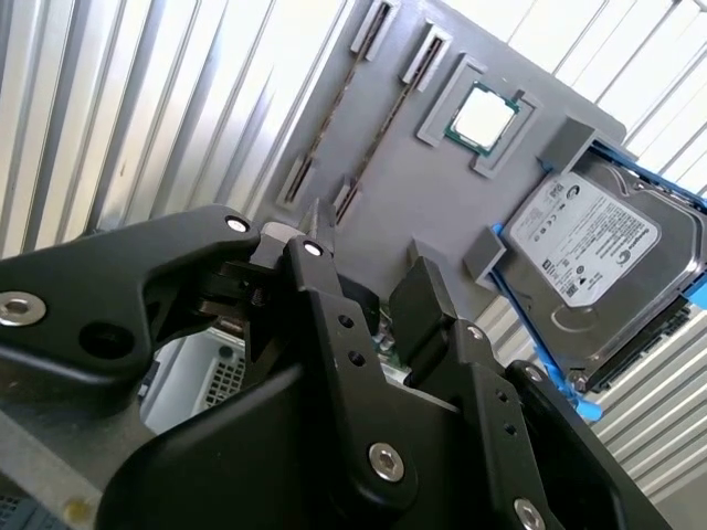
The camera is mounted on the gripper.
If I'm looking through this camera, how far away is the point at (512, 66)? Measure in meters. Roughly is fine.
0.28 meters
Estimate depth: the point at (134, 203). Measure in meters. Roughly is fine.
0.33 meters
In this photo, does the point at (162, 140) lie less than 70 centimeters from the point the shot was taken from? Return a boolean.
True
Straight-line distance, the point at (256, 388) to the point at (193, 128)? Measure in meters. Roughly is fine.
0.27 meters
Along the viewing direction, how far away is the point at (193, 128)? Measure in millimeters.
303 millimeters
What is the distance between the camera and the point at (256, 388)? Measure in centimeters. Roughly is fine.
7 centimeters
